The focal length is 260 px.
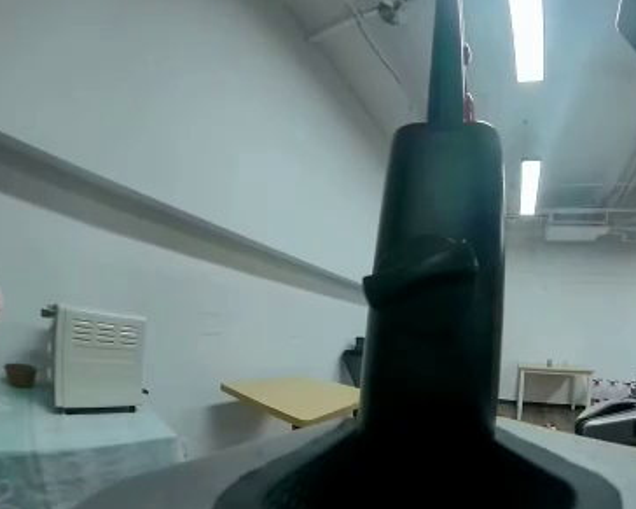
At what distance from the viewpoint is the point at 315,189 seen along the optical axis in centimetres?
206.8

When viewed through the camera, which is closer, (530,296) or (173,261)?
(173,261)

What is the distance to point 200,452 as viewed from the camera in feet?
4.135

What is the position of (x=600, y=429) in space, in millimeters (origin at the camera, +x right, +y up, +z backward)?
(268, -175, -126)

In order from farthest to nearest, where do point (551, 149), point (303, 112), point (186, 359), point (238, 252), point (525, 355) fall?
point (525, 355) > point (551, 149) > point (303, 112) > point (238, 252) > point (186, 359)

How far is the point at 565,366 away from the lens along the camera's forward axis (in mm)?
2434

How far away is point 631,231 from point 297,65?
4932mm

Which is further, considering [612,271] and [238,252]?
[612,271]

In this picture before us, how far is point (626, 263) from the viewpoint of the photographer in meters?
2.456

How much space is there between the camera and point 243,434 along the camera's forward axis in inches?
58.51

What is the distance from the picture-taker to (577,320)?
281.2cm

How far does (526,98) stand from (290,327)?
3030 millimetres

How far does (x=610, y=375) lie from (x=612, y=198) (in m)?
2.930

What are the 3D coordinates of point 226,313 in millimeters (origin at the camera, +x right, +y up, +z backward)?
(-531, -323, -1542)

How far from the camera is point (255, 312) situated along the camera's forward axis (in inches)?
66.51

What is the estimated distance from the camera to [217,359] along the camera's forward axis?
146.9 cm

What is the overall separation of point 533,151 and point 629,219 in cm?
221.5

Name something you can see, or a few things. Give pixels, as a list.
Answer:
- dark side rail (442, 268)
